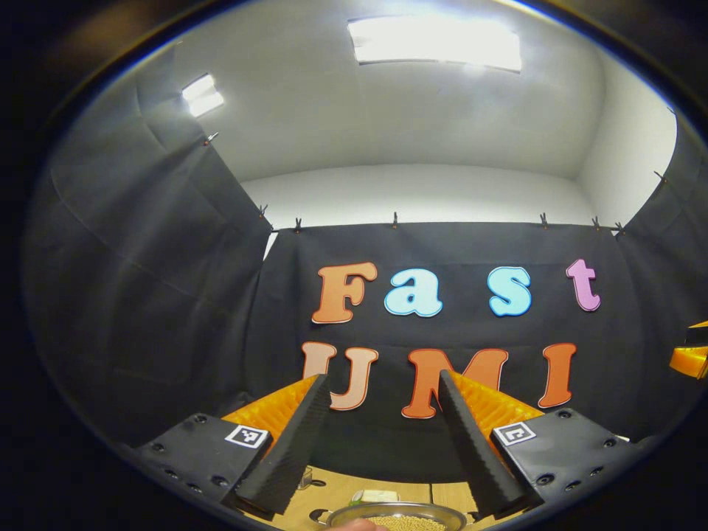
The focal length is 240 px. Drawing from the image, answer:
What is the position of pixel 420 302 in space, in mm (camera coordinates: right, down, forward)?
(245, 159, 845)

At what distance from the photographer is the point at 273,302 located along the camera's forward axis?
3.277 feet

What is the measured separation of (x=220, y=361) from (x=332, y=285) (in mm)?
597

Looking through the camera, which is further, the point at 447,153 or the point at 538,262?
the point at 447,153

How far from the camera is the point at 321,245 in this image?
1.135 meters

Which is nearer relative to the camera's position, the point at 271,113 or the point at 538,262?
the point at 538,262

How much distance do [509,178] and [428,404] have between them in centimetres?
252.6

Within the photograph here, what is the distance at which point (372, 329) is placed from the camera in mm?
843

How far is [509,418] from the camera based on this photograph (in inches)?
2.59

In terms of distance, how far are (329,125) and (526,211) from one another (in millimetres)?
2161

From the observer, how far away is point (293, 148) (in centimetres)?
228.9

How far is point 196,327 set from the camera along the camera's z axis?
2.198ft

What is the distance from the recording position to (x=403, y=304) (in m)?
0.861

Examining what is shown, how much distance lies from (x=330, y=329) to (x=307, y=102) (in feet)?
7.012

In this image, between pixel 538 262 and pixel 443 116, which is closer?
pixel 538 262

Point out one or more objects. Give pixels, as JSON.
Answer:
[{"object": "pot", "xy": [397, 513]}]

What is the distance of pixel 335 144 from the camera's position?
7.216ft

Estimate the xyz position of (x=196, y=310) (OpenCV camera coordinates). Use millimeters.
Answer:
(-562, 178, 688)
